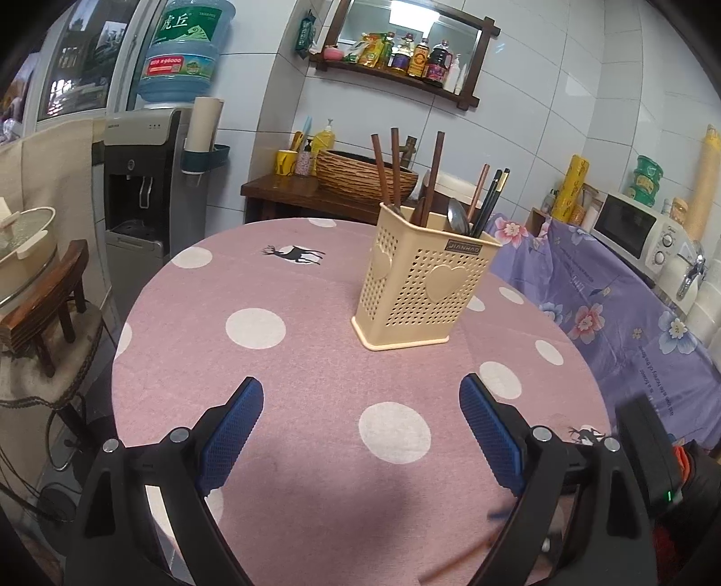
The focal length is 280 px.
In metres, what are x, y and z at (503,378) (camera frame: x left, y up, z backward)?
(-0.194, -0.104, -0.333)

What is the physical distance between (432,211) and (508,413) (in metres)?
0.838

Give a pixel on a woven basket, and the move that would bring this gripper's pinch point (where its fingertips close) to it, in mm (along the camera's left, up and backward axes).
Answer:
(360,178), offset (2, 427, -683)

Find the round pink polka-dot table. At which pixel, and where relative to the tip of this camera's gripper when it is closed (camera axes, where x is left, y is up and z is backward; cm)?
(289, 374), offset (7.1, -3.6, -12.7)

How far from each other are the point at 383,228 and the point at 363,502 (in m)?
0.252

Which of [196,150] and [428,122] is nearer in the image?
[196,150]

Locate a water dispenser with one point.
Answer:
(139, 189)

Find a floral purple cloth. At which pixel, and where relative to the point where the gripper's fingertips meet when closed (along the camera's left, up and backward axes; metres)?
(599,315), offset (-0.796, -0.007, -0.537)

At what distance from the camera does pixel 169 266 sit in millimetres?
340

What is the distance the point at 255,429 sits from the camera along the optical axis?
0.653ft

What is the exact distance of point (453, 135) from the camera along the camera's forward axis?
1.065 metres

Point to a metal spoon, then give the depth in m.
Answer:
[458,217], 0.321 m

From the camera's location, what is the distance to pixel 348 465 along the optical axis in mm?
195

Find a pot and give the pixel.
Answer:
(27, 252)

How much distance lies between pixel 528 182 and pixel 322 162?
1.054m

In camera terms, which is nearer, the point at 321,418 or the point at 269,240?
the point at 321,418

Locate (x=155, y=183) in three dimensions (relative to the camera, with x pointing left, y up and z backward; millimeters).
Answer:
(599, 345, -580)

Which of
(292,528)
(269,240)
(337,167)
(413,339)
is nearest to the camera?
(292,528)

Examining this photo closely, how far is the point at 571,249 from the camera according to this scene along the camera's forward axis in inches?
35.48

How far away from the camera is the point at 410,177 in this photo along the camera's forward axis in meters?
0.872

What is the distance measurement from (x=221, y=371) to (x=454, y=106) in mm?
1347

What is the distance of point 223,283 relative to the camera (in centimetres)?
34.8

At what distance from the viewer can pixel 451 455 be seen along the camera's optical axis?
0.222 meters
